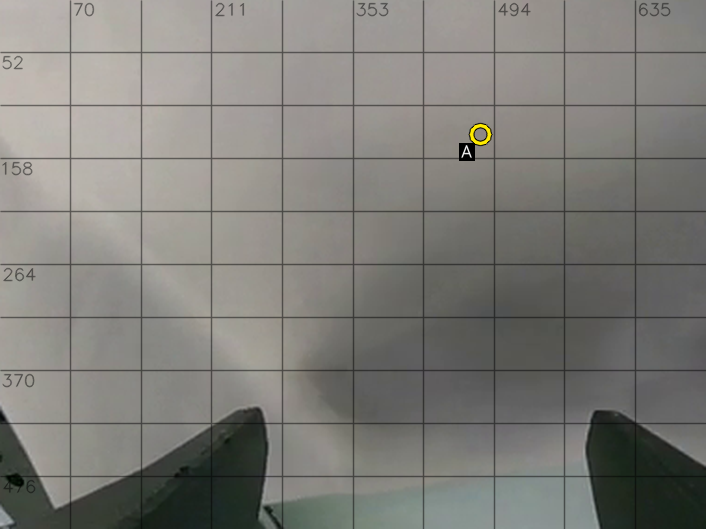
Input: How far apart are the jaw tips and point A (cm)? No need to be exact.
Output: ~6 centimetres
